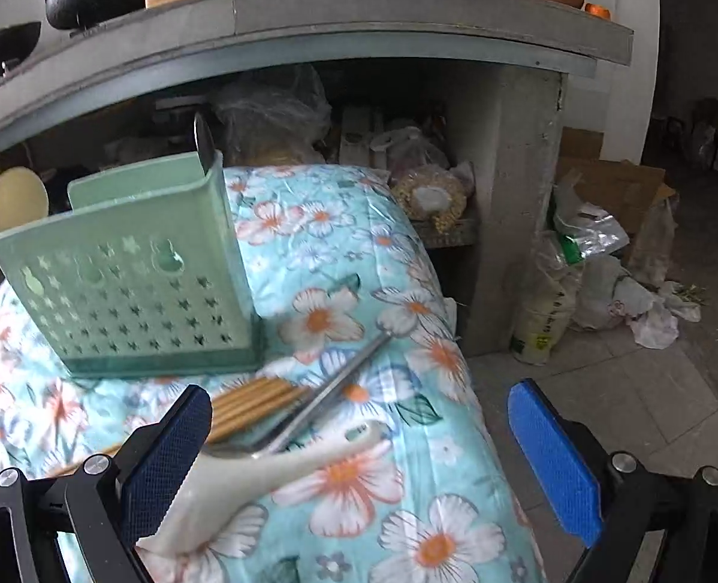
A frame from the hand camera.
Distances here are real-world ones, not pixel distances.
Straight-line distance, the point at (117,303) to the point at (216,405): 94 mm.
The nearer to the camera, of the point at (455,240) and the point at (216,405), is the point at (216,405).
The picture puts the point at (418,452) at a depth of 194 mm.
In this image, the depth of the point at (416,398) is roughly 218 mm.
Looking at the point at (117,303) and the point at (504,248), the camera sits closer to the point at (117,303).
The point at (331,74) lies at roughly 828 mm from the camera.
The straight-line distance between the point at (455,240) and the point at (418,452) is 538 mm.
